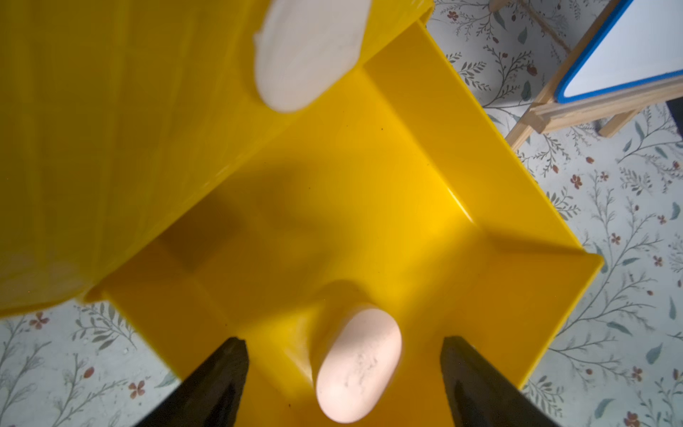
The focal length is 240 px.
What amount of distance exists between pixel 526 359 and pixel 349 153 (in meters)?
0.147

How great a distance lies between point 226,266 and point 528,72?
0.422 metres

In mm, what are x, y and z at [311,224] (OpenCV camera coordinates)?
(-20, 7, 165)

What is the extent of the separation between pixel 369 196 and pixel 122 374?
23.9 cm

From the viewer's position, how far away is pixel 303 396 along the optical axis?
0.155m

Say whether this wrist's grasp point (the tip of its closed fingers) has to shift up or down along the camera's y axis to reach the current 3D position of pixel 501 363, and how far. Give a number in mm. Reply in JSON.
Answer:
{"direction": "down", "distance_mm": 21}

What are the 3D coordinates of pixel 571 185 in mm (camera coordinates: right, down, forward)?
(287, -32, 298)

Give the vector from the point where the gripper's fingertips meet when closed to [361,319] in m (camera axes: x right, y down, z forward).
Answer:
(0.012, 0.010, 0.051)

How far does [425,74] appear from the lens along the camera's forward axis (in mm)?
143

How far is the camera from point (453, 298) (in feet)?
0.592

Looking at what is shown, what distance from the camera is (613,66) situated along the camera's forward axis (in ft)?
0.636

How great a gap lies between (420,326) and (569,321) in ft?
0.711

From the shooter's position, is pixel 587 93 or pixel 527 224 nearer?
pixel 527 224

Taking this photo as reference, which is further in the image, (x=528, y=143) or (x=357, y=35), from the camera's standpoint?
(x=528, y=143)

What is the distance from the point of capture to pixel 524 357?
0.380ft

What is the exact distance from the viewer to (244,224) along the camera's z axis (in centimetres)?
15.7

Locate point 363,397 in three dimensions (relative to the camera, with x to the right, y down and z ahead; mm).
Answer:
(13, 100, 139)

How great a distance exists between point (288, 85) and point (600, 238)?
0.405 meters

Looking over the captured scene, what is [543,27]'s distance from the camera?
343mm

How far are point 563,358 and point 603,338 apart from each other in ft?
0.192

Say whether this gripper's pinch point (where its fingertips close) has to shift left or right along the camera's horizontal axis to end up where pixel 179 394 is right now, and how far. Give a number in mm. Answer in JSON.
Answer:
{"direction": "left", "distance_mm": 44}

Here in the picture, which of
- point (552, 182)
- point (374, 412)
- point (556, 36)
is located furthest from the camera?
point (556, 36)

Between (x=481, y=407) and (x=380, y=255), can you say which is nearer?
(x=481, y=407)

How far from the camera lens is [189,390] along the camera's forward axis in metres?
0.067

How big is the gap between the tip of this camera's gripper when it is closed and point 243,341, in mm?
39

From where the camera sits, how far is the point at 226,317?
0.151m

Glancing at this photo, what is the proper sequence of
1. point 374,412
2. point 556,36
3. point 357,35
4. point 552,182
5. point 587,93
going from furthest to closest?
point 556,36
point 552,182
point 587,93
point 374,412
point 357,35
